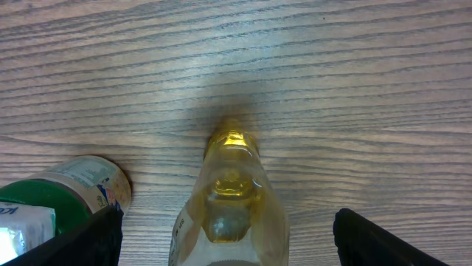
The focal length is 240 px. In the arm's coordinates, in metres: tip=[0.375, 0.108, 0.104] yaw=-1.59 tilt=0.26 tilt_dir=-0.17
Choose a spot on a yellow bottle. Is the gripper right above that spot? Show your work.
Yellow bottle: pixel (232, 199)
Spot straight below the gripper: (229, 151)
Error right in the picture ≈ -0.001 m
Error up in the picture ≈ 0.014 m, ignoring height (the point only appears below the landing spot because of the viewpoint)
Picture right, in the arm's axes = (cos(yaw), sin(yaw)) = (cos(-1.59), sin(-1.59)) = (-0.019, -1.000)
Picture up, in the arm's axes = (-sin(yaw), cos(yaw)) = (1.000, -0.019)
Move = error right × picture right + error up × picture up = -0.001 × (-0.019, -1.000) + 0.014 × (1.000, -0.019) = (0.014, 0.001) m
New position = tip + move = (0.375, 0.108) + (0.014, 0.001) = (0.389, 0.109) m
Distance to move = √(0.014² + 0.001²) = 0.014 m
Lined up (within 0.02 m)? 0.014 < 0.02, so yes
